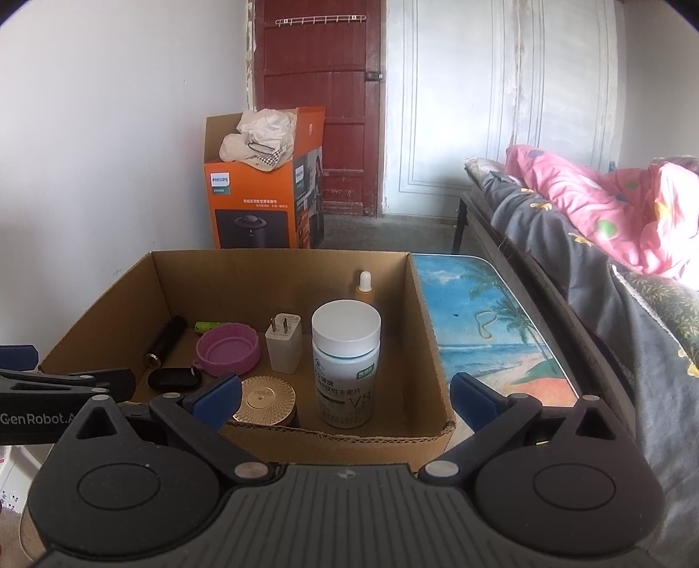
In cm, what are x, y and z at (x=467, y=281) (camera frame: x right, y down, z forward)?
(18.9, -2.7, 49.3)

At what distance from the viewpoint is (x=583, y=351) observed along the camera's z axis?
360 millimetres

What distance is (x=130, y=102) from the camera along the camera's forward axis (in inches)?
30.17

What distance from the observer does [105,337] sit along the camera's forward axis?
0.820ft

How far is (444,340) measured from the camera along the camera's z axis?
37.4cm

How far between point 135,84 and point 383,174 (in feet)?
4.837

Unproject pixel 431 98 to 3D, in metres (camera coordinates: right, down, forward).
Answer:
(0.483, -1.151, 1.582)

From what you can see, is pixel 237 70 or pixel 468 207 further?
pixel 237 70

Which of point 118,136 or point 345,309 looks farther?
point 118,136

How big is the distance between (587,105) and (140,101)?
2395 mm

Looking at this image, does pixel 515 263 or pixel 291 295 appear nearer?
pixel 291 295

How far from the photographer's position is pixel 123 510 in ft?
0.118

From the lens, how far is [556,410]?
0.078m

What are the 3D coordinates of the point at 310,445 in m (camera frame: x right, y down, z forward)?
(-0.019, 0.075, 0.155)

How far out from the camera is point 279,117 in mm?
1258

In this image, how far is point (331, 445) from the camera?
0.507ft

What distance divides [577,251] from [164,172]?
1329 mm

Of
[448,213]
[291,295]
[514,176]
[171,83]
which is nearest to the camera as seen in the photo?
[291,295]

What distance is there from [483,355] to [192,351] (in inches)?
13.29

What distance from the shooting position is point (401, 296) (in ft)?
1.119

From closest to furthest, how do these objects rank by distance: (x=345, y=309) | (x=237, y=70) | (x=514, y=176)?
(x=345, y=309) < (x=514, y=176) < (x=237, y=70)

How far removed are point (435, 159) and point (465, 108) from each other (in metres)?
0.376

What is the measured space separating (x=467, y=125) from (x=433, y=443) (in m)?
1.962
